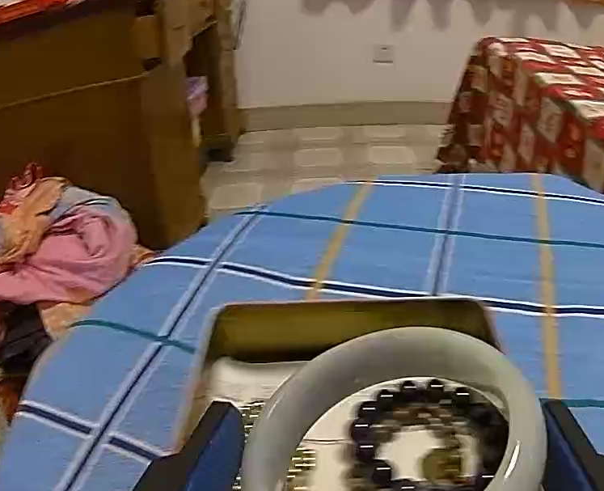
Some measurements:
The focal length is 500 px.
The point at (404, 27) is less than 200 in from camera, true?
Yes.
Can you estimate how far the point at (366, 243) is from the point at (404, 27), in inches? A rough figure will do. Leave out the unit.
77
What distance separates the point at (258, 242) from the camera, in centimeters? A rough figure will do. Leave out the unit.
38
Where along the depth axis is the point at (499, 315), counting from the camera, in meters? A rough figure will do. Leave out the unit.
0.30
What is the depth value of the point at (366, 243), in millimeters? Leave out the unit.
371
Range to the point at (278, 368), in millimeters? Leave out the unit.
280
